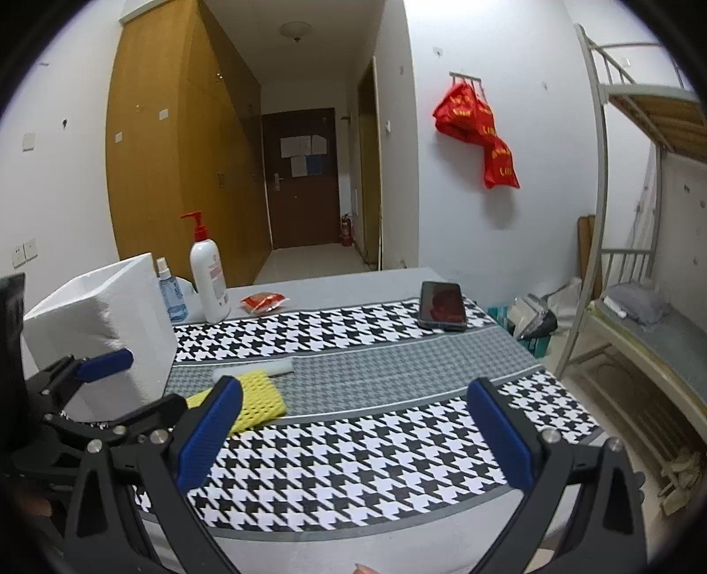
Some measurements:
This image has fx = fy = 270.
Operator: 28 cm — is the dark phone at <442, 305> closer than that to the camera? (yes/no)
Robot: No
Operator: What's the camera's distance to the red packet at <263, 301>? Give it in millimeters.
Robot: Depth: 455 mm.
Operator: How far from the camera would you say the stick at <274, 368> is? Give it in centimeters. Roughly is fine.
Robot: That's 32 cm.
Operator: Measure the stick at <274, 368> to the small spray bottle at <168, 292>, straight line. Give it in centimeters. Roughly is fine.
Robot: I'd say 30 cm.
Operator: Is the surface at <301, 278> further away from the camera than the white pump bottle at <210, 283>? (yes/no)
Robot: Yes
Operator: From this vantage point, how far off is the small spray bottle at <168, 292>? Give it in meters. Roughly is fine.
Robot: About 0.44 m from the camera.
